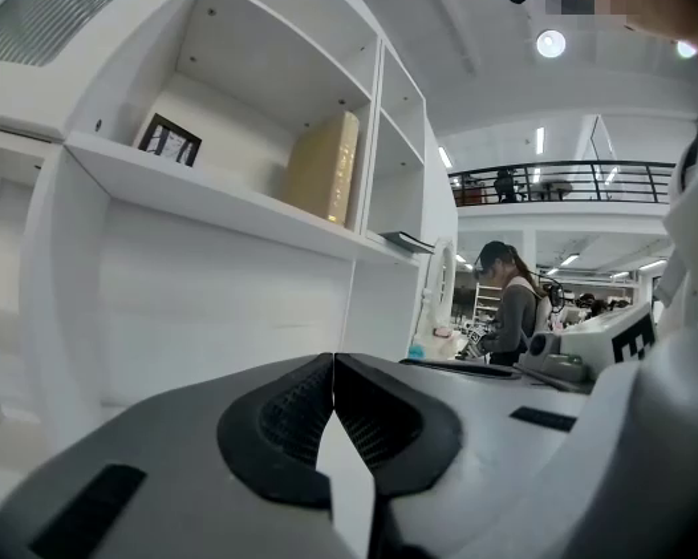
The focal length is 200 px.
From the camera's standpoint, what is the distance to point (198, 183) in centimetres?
15.1

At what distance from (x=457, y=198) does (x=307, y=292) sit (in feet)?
15.006

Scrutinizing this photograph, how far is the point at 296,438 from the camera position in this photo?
0.078 m

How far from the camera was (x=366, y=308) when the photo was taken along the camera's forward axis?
67.6cm

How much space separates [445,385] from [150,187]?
1.074ft

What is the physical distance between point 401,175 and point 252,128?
47.3 cm

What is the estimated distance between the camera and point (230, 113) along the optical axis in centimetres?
32.2

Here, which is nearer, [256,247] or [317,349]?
[256,247]

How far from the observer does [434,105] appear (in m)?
3.318

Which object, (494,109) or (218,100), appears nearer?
(218,100)

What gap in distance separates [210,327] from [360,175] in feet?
1.471

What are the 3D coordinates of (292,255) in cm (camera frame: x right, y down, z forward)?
(-15.3, -6.4, 52.5)

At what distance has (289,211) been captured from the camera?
0.237 m

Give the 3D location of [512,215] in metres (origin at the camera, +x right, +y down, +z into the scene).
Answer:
(3.107, -1.102, 3.110)

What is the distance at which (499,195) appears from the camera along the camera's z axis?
351.4cm

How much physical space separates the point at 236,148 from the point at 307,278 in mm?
391

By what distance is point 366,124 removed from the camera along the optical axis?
1.115 feet

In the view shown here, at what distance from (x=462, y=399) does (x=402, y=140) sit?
0.578 metres

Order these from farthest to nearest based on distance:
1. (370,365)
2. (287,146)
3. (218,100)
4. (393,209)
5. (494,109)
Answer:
(494,109) > (393,209) > (287,146) > (218,100) > (370,365)

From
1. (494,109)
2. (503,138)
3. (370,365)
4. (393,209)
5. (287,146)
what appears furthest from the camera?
(503,138)

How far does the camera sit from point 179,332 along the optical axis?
333 millimetres

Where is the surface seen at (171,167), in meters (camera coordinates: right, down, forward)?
(-0.164, -0.100, 0.127)

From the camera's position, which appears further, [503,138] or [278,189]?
[503,138]
